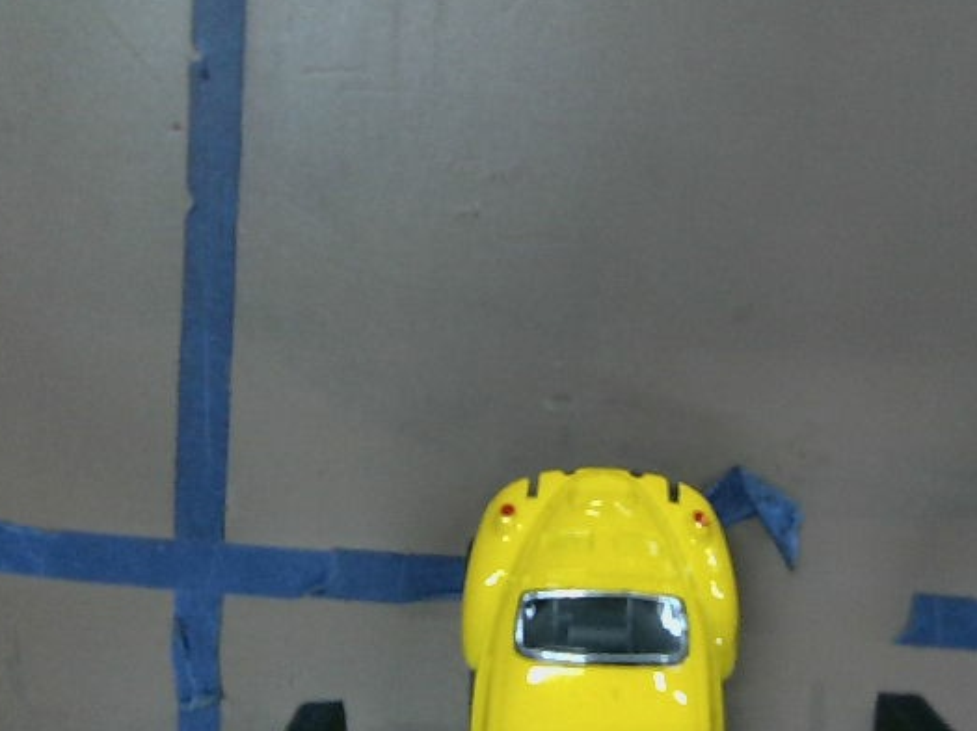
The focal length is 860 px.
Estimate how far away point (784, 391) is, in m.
0.160
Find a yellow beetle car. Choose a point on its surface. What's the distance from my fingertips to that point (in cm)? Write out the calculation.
Where the fingertips would meet: pixel (607, 725), depth ~ 16.0 cm
Yellow beetle car: pixel (602, 612), depth ~ 13.2 cm
Ahead = object depth - fingertip depth = 13.2 - 16.0 = -2.8 cm
Right of the fingertips ~ -0.3 cm
Down from the fingertips ~ -2.8 cm
Straight-line distance = sqrt(ahead**2 + right**2 + down**2) = sqrt((-2.8)**2 + (-0.3)**2 + (-2.8)**2) = 4.0 cm
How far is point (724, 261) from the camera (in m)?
0.159
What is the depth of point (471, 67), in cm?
16.0
